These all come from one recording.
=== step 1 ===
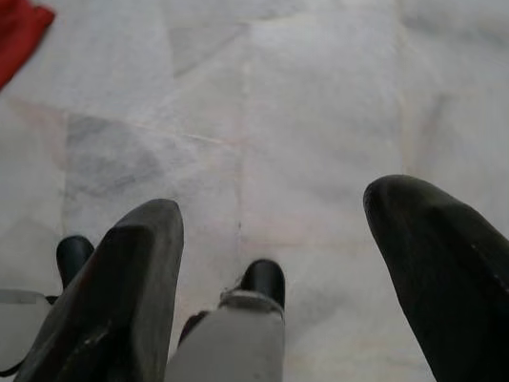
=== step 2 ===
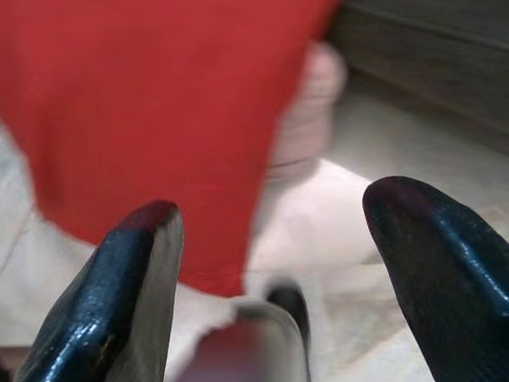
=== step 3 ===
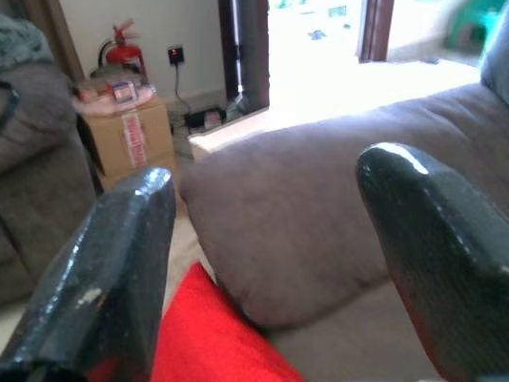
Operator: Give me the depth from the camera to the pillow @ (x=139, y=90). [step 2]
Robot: The camera is separated from the pillow @ (x=139, y=90) by 33.3 cm.
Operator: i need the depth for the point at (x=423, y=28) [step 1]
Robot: From the lens, the point at (x=423, y=28) is about 64.7 cm away.
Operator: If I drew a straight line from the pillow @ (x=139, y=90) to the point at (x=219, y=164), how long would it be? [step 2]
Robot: Between the pillow @ (x=139, y=90) and the point at (x=219, y=164), the distance is 11.9 cm.
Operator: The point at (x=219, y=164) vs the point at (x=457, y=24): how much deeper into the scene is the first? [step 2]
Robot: The difference in camera distance, the point at (x=219, y=164) minus the point at (x=457, y=24), is 10.8 cm.
